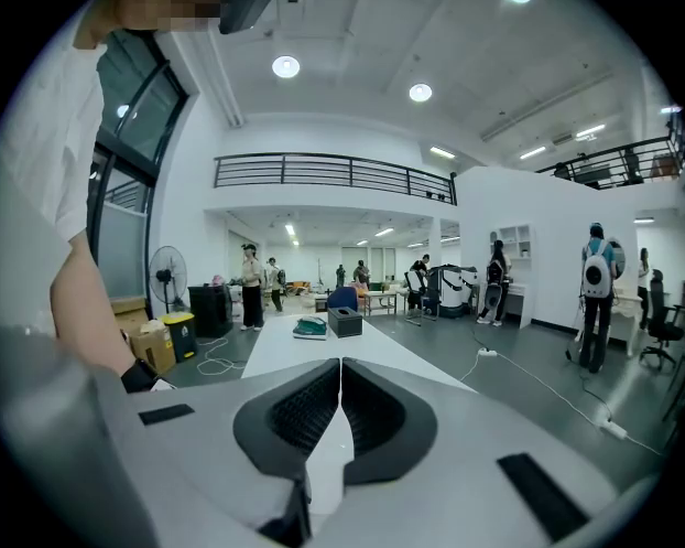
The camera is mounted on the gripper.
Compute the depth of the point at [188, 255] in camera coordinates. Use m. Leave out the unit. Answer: 2.42
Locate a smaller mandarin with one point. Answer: No smaller mandarin in this image.
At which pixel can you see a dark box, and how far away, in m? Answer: [346, 321], 0.74 m
